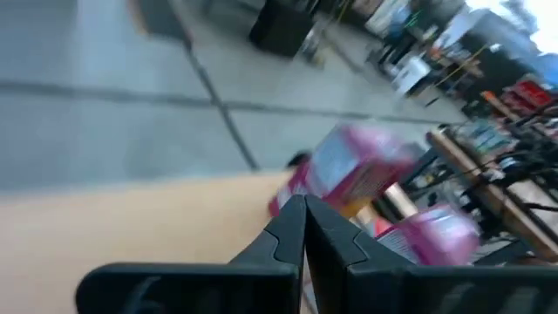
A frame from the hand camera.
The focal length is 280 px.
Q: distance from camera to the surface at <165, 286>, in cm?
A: 3.5 cm
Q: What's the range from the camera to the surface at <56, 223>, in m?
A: 0.183 m
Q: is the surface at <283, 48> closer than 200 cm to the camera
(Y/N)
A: N
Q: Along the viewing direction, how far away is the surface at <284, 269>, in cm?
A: 3.5 cm
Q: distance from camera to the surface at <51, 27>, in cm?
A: 178.2 cm
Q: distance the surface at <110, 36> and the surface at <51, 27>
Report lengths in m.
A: 0.346 m
